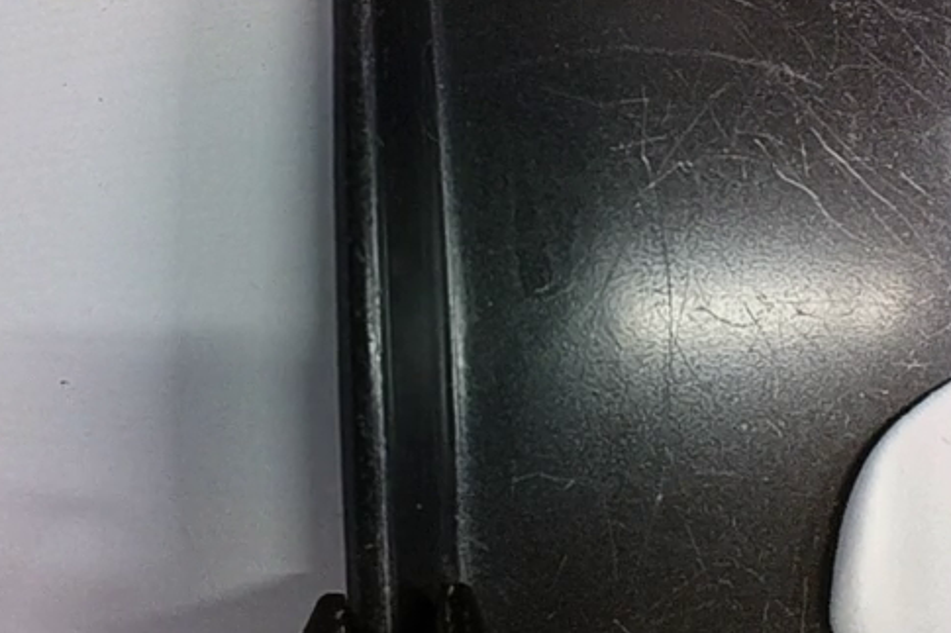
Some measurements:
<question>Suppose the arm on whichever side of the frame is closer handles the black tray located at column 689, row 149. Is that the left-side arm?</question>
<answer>No.</answer>
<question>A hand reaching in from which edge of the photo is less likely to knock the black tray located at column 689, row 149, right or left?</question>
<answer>Left.</answer>
